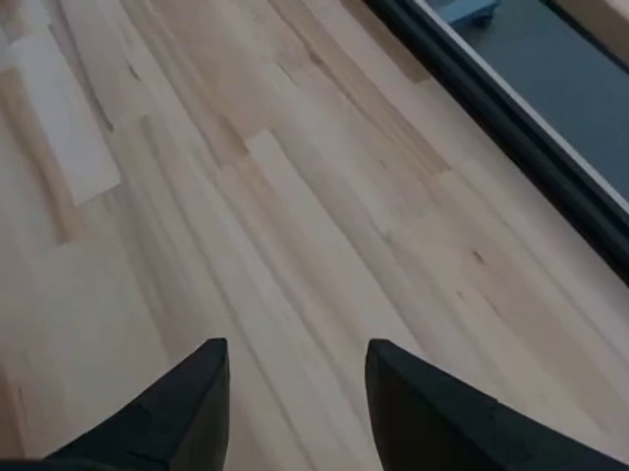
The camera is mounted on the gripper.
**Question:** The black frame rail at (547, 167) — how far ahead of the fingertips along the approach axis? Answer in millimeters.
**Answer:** 243

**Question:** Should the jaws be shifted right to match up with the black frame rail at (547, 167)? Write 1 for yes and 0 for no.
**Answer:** 1

